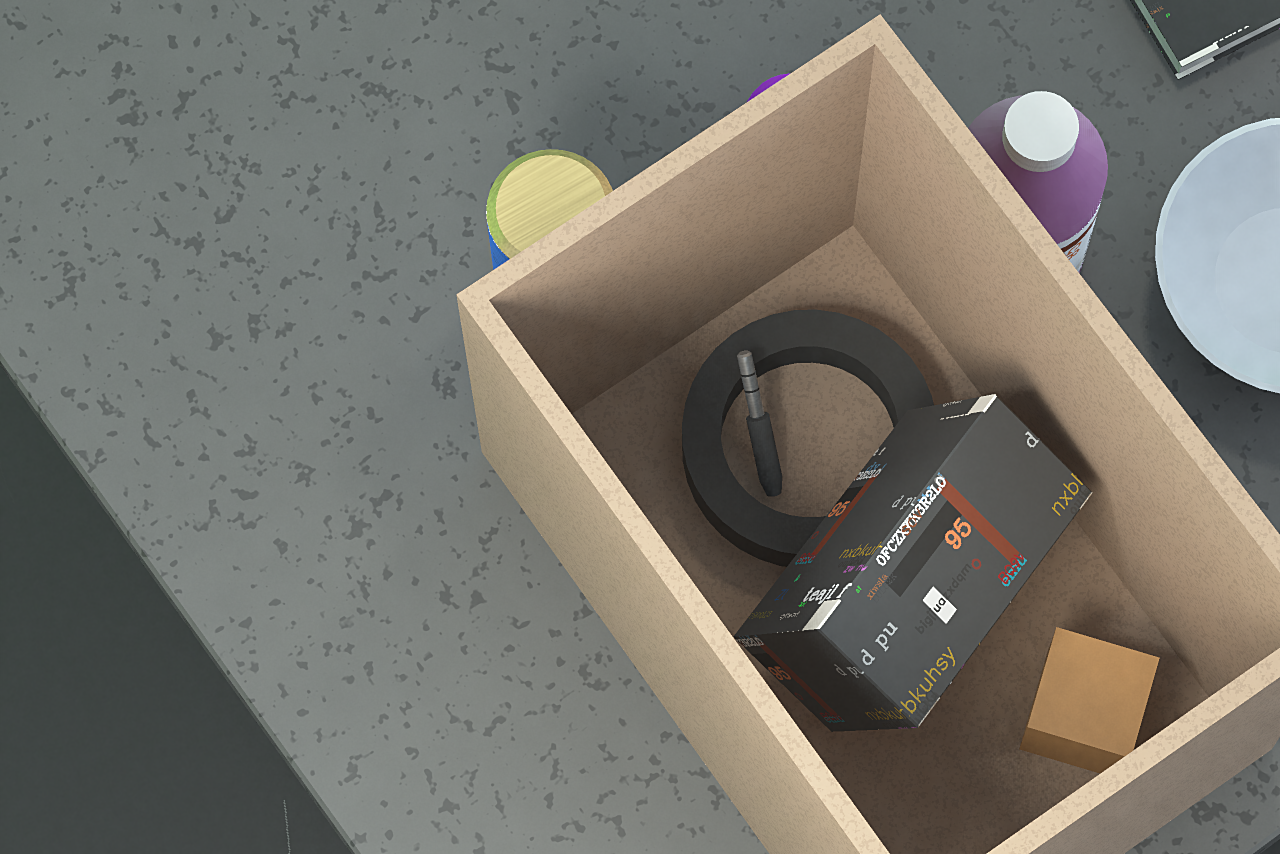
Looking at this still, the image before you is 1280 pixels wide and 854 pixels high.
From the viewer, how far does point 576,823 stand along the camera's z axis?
1794 millimetres

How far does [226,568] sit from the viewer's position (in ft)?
5.991

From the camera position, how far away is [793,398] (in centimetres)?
184.2

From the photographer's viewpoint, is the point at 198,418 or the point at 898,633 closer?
the point at 898,633

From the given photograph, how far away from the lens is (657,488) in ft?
6.008

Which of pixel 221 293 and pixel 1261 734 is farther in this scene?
pixel 221 293

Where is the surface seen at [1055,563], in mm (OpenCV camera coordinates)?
(178, 58, 1820)

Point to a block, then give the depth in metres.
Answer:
[1088, 701], 1.758 metres

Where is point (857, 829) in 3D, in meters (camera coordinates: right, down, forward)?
(0.080, 0.148, 1.569)

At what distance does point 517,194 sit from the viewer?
68.13 inches

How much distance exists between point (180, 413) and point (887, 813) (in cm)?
35.2

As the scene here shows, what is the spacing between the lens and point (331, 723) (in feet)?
5.927

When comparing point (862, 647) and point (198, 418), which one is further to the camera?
point (198, 418)

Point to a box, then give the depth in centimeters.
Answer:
(913, 565), 169.4 centimeters

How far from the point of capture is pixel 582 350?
69.57 inches

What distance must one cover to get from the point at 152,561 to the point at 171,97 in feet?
0.697

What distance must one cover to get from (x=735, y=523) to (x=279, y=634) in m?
0.201

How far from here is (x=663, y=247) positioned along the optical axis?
171.3 centimetres

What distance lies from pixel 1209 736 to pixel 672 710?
27.2 cm
